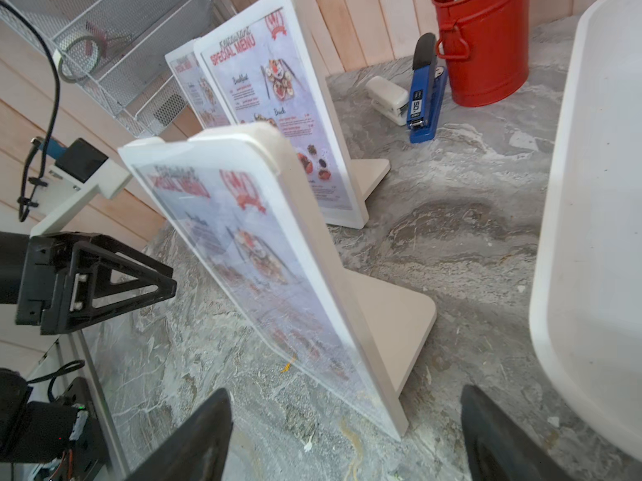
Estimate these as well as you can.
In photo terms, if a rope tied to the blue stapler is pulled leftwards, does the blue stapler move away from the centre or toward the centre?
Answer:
Toward the centre.
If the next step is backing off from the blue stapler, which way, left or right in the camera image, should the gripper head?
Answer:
Left.
